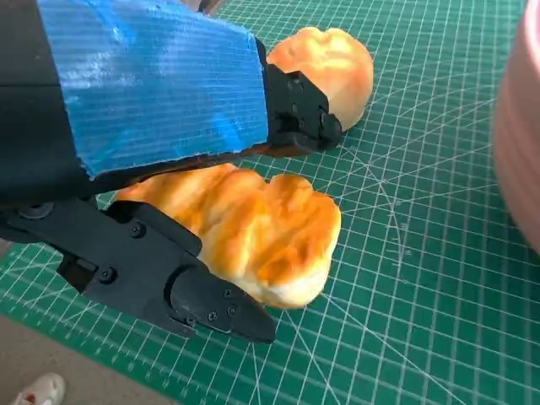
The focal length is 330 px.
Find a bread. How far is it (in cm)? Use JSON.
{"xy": [332, 59], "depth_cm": 19.2}
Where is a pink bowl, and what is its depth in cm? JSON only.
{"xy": [516, 124], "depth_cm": 11.8}
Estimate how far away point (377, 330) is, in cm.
15.2
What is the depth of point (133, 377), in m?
0.149
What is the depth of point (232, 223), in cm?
13.8
